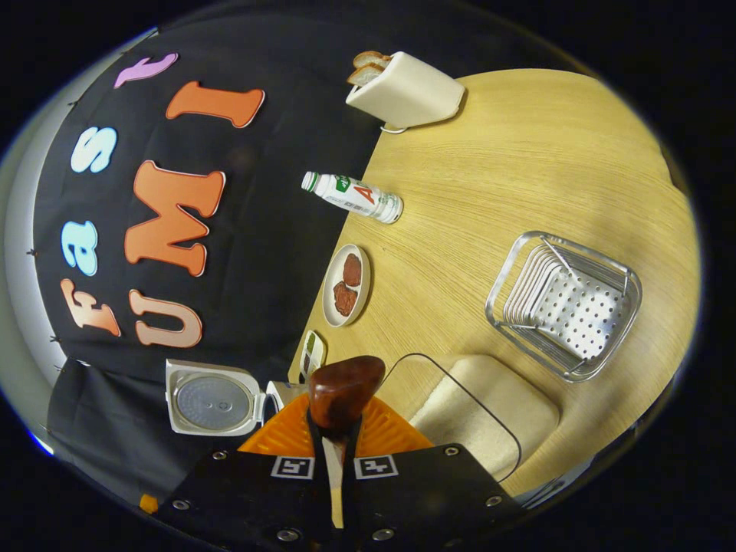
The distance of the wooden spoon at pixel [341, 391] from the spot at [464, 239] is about 287 millimetres.
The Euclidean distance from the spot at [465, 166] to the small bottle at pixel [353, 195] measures 197 millimetres.
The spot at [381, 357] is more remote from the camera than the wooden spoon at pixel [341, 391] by 334 millimetres.
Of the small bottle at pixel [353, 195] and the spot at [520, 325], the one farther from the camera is the small bottle at pixel [353, 195].
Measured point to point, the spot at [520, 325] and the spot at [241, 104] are 811 millimetres apart.
